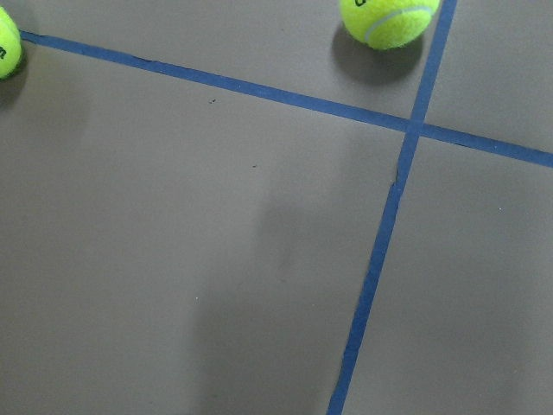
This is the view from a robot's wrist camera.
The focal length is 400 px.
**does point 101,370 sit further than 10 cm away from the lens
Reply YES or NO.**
YES

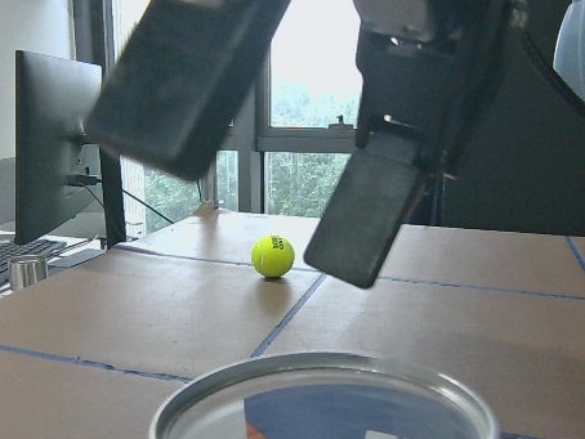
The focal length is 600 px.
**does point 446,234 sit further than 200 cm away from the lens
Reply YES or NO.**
NO

